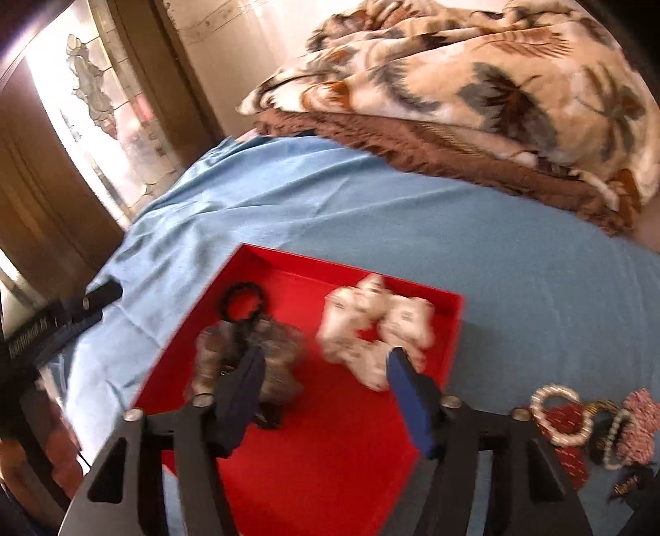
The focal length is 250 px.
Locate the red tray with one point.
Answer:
(450, 330)

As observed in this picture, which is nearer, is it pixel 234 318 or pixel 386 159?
pixel 234 318

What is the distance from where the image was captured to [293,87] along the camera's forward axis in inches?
15.69

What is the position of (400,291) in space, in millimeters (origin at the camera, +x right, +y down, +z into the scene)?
(62, 5, 203)

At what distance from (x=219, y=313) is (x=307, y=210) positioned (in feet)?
0.591

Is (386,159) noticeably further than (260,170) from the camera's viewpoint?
No

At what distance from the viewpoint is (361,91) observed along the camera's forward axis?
298mm

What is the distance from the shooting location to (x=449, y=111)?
24.4 centimetres

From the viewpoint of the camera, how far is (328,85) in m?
0.321

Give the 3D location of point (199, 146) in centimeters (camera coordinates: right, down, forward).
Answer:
(-52.8, -58.7, 85.6)

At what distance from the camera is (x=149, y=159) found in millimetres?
704

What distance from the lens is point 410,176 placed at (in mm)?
344

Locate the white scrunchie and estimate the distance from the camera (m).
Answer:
(371,325), 0.190 m

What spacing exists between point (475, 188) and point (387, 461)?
0.355 meters

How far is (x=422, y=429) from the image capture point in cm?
6.3

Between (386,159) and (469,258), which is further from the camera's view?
(386,159)

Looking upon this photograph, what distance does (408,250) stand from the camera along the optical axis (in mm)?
259

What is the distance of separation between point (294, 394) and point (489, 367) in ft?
0.530

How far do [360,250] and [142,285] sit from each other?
1.121ft
